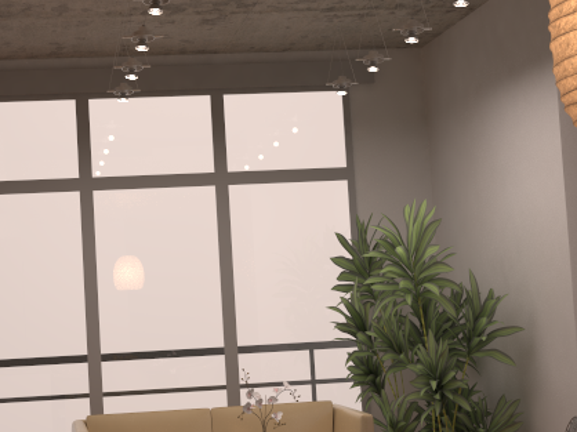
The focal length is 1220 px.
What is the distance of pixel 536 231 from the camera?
7587 mm

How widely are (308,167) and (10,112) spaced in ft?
7.49

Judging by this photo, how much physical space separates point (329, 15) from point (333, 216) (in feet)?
5.60

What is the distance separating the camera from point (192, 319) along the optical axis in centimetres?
905

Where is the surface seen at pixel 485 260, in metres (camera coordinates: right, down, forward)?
(1.33, 0.30, 8.45)

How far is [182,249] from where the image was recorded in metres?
9.07

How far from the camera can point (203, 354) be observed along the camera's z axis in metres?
9.04

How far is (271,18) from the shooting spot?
27.0ft

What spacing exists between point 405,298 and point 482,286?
1.16m

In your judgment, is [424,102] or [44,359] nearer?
[44,359]

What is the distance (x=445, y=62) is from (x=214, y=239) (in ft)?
7.00

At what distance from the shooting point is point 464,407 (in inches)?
300

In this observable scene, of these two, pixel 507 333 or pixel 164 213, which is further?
pixel 164 213

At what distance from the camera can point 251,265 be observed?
9.17 m

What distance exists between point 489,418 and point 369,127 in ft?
7.84

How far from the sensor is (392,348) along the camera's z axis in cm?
789

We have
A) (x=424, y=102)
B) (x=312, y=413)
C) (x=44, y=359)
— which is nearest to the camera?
(x=312, y=413)

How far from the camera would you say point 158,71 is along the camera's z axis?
29.9 feet

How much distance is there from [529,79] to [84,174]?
332 cm

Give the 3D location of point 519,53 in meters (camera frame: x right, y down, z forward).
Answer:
(1.42, -1.01, 7.72)

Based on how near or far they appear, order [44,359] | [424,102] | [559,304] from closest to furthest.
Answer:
[559,304], [44,359], [424,102]

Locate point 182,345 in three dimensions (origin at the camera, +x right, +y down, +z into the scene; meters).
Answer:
(-0.79, 0.96, 9.02)

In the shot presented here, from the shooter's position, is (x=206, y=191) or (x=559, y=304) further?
(x=206, y=191)
